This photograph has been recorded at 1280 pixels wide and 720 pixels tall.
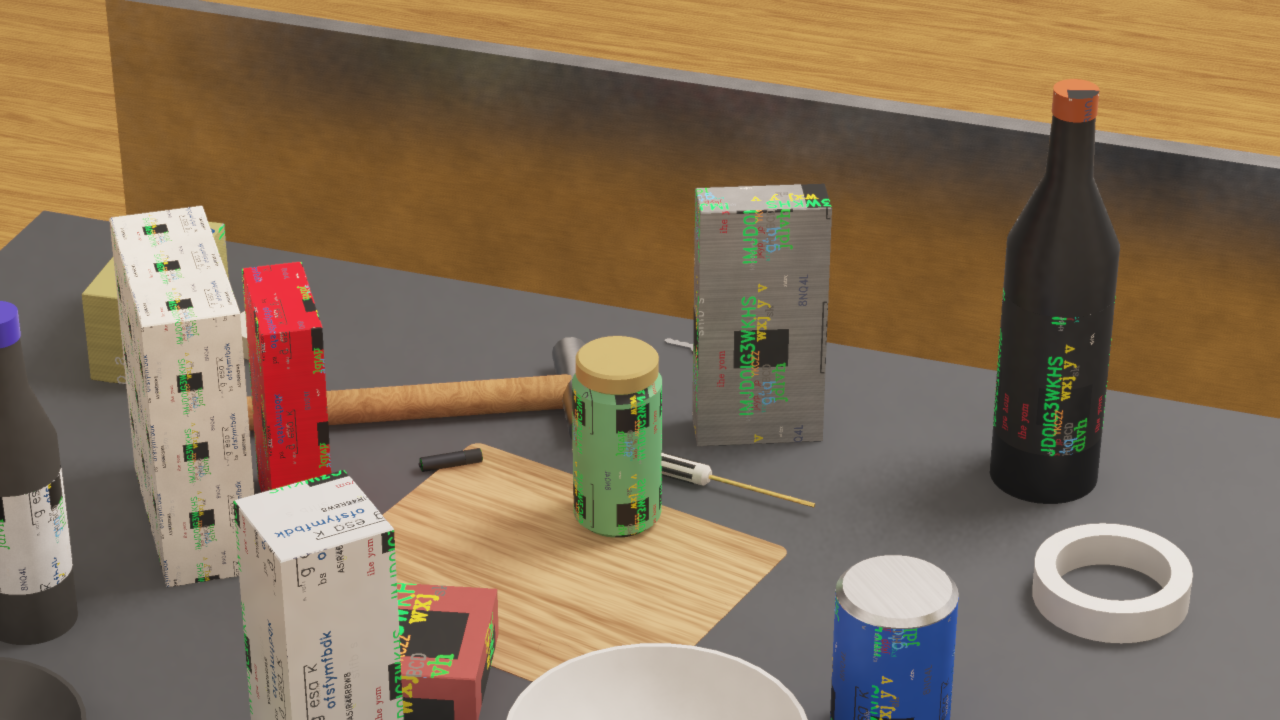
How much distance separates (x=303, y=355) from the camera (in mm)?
1939

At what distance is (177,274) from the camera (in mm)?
1927

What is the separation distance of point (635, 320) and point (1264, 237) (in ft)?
1.592

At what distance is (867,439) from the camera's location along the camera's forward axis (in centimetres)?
213.3

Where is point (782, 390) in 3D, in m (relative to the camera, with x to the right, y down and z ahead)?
(0.101, 0.022, 2.105)

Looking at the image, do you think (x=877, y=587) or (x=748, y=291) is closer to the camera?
(x=877, y=587)

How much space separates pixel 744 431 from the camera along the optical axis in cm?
212.0

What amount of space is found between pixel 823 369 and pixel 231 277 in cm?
51.6

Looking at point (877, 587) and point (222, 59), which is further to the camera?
point (222, 59)

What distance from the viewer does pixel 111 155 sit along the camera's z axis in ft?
13.224

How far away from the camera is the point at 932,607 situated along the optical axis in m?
1.767

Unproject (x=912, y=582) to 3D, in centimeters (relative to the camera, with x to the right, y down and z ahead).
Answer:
(16.5, 13.4, 178.9)

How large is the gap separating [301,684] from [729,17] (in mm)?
2819

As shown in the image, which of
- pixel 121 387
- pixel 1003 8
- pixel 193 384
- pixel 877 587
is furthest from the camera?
pixel 1003 8

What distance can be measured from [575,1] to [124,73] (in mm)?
1995

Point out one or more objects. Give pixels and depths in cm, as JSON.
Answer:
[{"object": "can", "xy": [893, 641], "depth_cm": 176.1}]

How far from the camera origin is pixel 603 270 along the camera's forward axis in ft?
8.114

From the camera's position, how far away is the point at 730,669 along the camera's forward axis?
5.966ft
